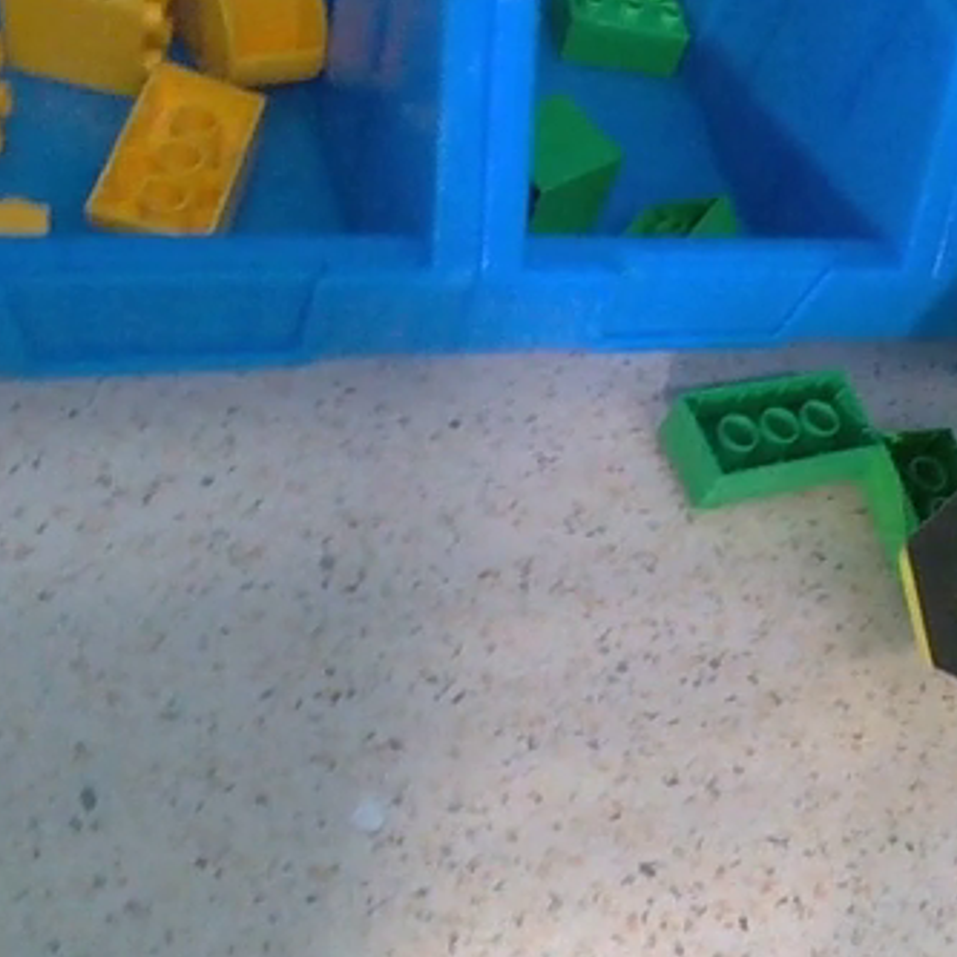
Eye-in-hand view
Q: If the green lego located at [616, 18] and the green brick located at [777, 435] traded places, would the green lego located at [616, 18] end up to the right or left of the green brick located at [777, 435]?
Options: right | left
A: right
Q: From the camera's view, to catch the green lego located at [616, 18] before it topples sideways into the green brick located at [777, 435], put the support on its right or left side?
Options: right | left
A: right
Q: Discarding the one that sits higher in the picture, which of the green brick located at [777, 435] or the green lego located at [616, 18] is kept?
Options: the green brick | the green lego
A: the green brick
